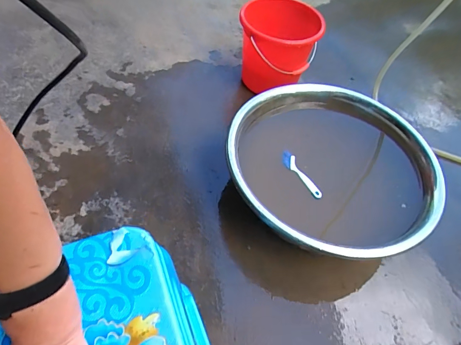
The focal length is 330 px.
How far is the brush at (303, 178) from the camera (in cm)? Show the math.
Edges: (283, 151), (318, 199)
True size across the view: about 17.0 cm
Size in pixels = sqrt((318 - 283)^2 + (199 - 151)^2) = 59 px
Distance from the camera = focal length * true size / size in pixels = 330 * 17.0 / 59 = 95.1 cm
